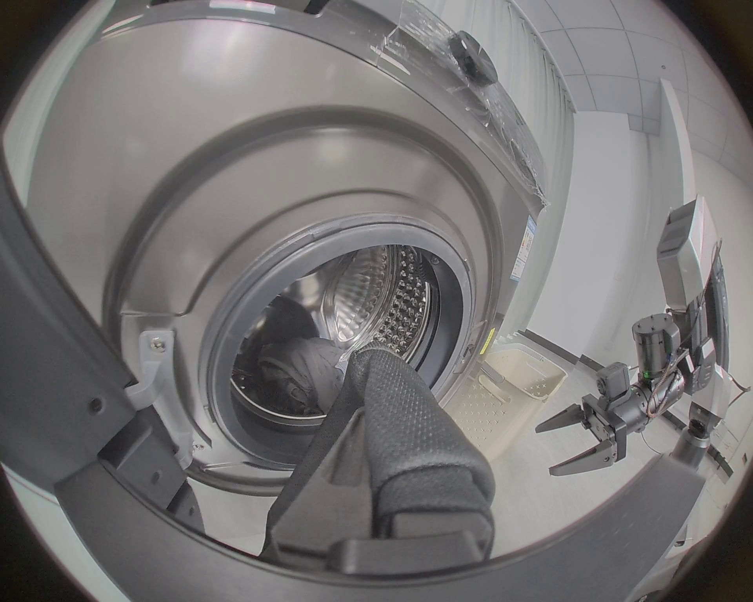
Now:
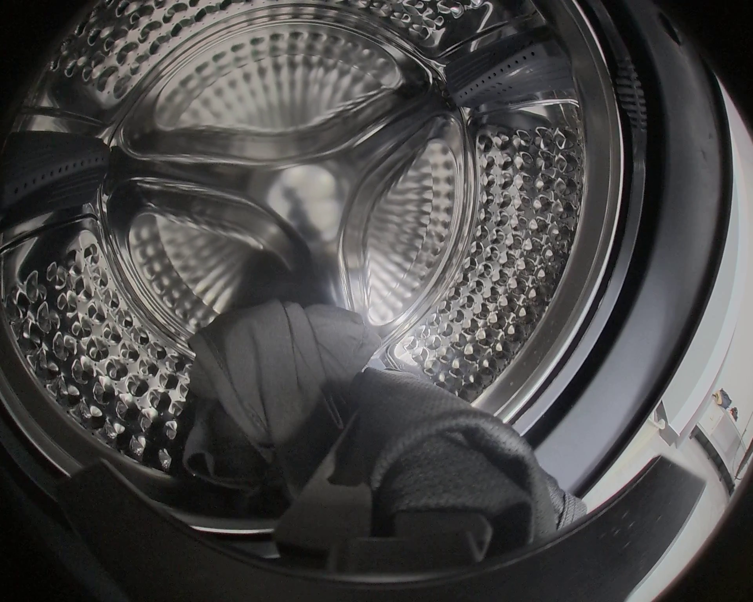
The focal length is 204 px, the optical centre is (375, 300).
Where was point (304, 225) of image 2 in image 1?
[304, 301]
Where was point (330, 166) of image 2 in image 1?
[314, 272]
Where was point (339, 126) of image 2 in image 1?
hidden
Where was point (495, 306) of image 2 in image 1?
[405, 330]
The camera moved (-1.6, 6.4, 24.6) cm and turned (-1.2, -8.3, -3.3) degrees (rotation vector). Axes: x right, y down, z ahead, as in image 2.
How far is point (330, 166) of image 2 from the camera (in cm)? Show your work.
Match in image 1: (314, 272)
Lens distortion: too large to triangulate
Depth ~ 18.2 cm
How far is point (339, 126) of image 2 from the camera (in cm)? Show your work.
Match in image 1: hidden, so can't triangulate
Depth ~ 17.0 cm
